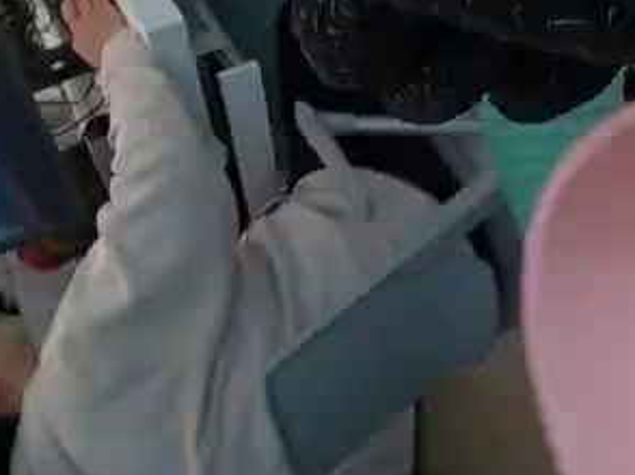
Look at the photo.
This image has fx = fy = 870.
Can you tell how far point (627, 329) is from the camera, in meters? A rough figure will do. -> 0.16m
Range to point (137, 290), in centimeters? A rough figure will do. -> 96cm
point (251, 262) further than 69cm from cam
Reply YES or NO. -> YES
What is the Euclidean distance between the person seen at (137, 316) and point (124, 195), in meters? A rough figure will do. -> 0.13m
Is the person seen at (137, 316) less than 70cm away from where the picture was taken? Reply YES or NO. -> NO
